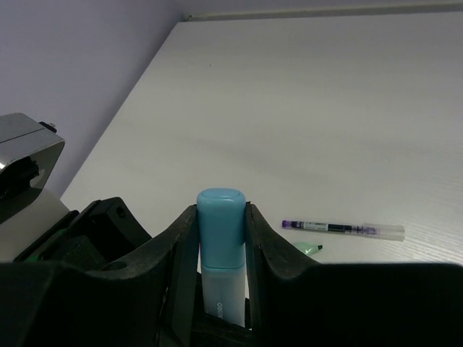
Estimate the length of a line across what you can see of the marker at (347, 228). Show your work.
True span ≈ 13.9 cm
Opposite edges: (282, 223), (404, 233)
Apparent span = √((404 - 282)² + (233 - 223)²) = 122 px
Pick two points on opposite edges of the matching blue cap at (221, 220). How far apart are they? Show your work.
True span ≈ 4.0 cm
Opposite edges: (221, 188), (221, 268)
Apparent span = 268 - 188 = 80 px
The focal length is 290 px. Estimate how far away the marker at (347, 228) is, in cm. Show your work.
Depth = focal length × true span / apparent span = 290 × 13.9 / 122 = 33.0 cm
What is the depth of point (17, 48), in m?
0.477
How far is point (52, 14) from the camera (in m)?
0.504
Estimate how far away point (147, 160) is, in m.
0.525
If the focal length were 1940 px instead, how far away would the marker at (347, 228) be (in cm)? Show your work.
Depth = focal length × true span / apparent span = 1940 × 13.9 / 122 = 221.0 cm
